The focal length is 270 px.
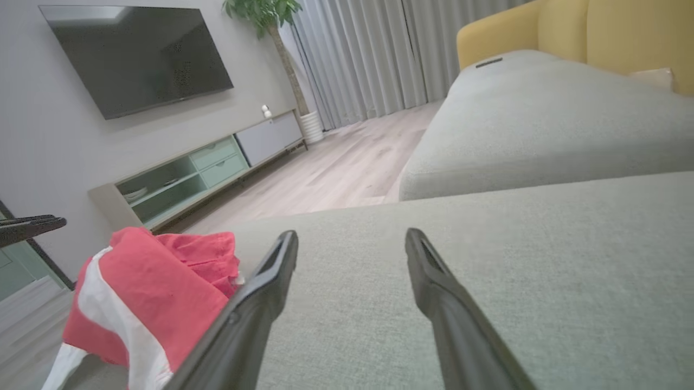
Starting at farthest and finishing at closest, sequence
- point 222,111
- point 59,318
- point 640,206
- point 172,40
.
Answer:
1. point 222,111
2. point 172,40
3. point 59,318
4. point 640,206

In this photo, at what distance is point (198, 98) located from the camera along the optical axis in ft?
7.849

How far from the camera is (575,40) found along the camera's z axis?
3.739ft

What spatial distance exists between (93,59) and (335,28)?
263.8 cm

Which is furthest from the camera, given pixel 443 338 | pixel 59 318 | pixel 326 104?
pixel 326 104

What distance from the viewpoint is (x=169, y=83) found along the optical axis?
2.093m

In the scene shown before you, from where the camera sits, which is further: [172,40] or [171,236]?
[172,40]

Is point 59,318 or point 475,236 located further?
point 59,318

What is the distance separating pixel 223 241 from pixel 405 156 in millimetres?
1597

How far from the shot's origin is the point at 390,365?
166mm

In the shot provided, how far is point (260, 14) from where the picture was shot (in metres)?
2.812

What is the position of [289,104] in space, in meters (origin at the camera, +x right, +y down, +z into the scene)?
(-0.756, -1.469, 3.489)

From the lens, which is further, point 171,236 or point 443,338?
point 171,236

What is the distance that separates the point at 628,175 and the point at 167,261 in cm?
63.4

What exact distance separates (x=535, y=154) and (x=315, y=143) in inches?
124.46

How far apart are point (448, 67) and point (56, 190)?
12.198 feet

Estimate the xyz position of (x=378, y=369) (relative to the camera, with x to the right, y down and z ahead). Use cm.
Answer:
(1.9, 9.6, 16.7)

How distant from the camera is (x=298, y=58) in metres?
3.652

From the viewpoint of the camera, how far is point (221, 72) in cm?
251.1

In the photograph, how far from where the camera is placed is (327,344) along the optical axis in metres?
0.197

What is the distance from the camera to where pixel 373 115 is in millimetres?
3747

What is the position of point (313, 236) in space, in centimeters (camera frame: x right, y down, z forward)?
(-4.6, 2.7, 36.5)

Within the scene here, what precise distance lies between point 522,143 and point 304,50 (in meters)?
3.911
